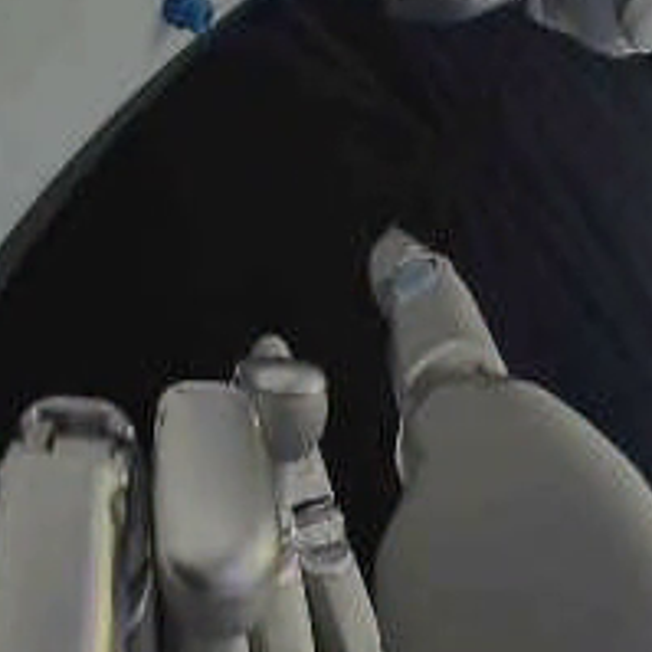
**Question:** Is point x=76, y=149 less than 0.1m away from where the picture was taken?
**Answer:** No.

**Question:** Looking at this photo, is point x=60, y=37 or point x=63, y=165 farther from where the picture was taken?
**Answer:** Point x=63, y=165.

**Question:** Report the depth value at point x=44, y=188.
**Answer:** About 0.194m.

**Question:** Distance from point x=76, y=149 to point x=44, y=188?
**Answer:** About 0.024m.

